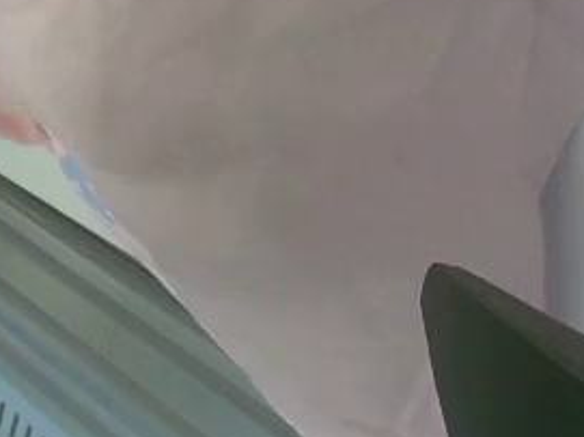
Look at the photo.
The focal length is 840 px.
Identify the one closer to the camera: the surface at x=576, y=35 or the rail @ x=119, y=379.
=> The surface at x=576, y=35.
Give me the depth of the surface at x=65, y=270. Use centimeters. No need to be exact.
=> Roughly 42 centimeters.
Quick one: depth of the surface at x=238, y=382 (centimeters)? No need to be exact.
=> Roughly 37 centimeters.
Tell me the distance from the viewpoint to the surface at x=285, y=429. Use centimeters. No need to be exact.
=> Roughly 36 centimeters.
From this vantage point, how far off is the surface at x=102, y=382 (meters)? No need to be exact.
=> Roughly 0.41 meters.
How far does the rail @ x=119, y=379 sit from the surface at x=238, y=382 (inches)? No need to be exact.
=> Roughly 3 inches.
